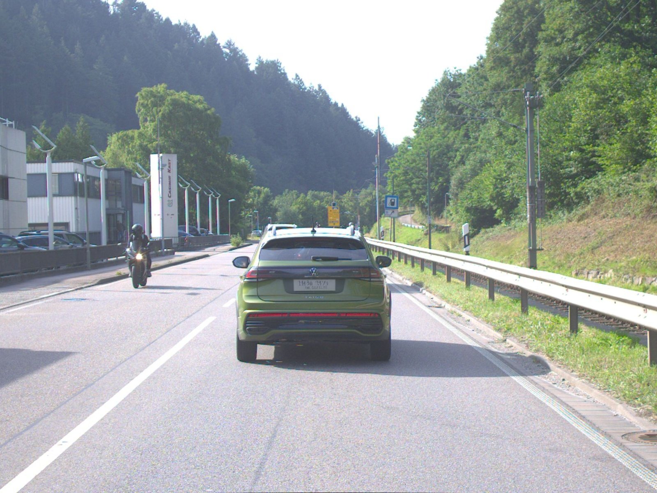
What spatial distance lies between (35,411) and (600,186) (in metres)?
64.9

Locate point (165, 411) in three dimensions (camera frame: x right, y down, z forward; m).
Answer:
(-1.36, 1.36, 11.69)

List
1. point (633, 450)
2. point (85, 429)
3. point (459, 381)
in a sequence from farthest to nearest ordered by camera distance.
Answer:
point (459, 381), point (85, 429), point (633, 450)

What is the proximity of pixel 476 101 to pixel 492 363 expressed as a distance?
45.1 metres

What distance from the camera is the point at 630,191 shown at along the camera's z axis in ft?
207

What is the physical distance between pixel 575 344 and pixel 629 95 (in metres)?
54.2

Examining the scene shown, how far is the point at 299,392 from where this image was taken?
523 inches

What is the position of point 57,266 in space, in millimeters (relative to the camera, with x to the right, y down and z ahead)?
(-7794, 584, 40475)

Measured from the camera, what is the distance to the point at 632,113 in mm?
66723

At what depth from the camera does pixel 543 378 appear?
47.2 feet

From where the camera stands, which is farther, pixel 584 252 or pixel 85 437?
pixel 584 252

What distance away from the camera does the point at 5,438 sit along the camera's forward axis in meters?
10.3

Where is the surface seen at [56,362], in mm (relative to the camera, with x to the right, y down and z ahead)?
(-3083, 1300, 15960)

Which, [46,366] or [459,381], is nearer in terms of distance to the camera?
[459,381]

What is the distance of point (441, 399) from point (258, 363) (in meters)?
3.16

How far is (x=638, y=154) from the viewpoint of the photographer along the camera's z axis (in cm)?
6814

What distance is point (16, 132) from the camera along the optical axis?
7054cm

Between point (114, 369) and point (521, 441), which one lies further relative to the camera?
point (114, 369)

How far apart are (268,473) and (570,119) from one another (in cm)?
7197

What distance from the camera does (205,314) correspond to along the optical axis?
24515 mm

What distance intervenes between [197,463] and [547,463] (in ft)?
7.51

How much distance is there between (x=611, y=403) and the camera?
39.7ft

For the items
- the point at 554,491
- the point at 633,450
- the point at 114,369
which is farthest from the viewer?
the point at 114,369
